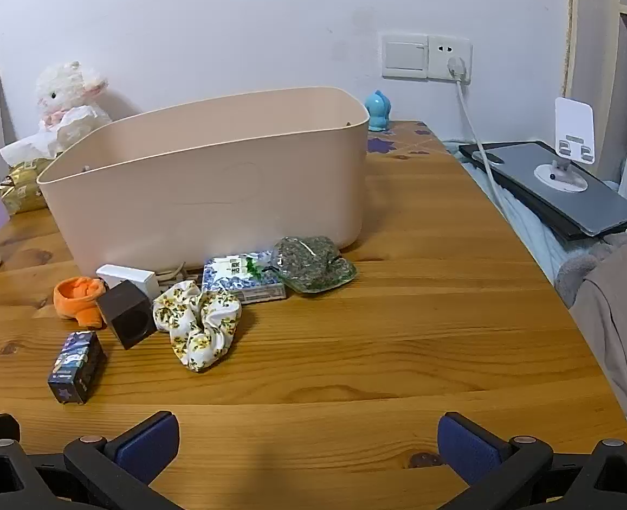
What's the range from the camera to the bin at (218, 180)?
Depth: 11.7 in.
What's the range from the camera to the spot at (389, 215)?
Depth: 16.5 in.
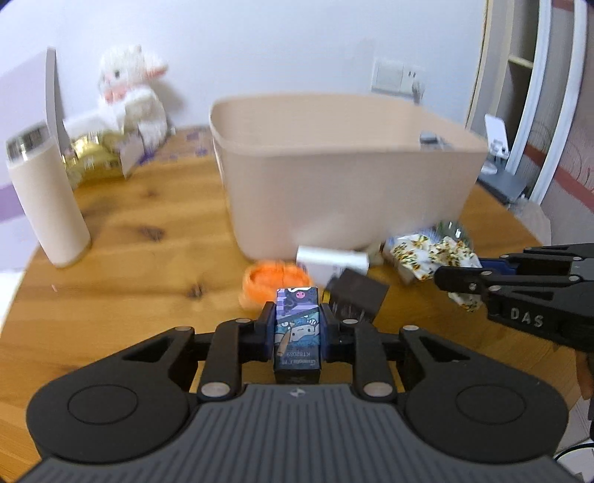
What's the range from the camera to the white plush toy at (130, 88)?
Depth: 15.3 in.
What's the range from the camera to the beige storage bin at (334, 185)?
Depth: 7.9 in.
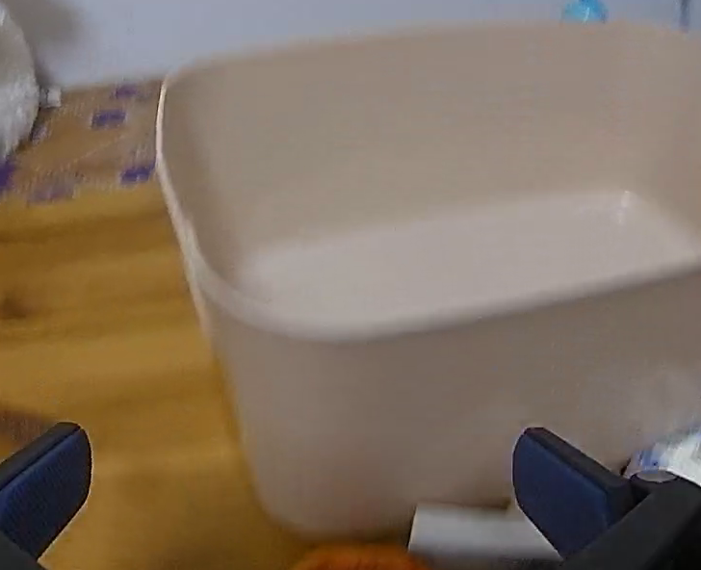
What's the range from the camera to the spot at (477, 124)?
Depth: 15.1 in.
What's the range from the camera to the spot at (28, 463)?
Depth: 4.5 in.
